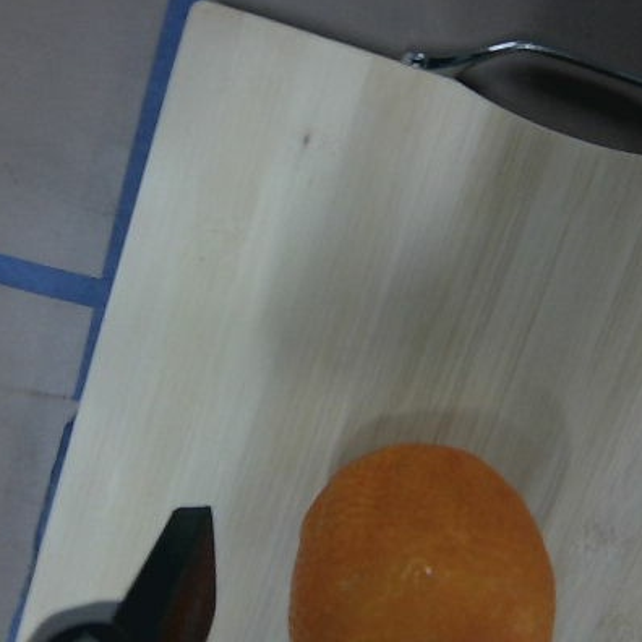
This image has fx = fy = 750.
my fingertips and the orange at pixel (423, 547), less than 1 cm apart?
No.
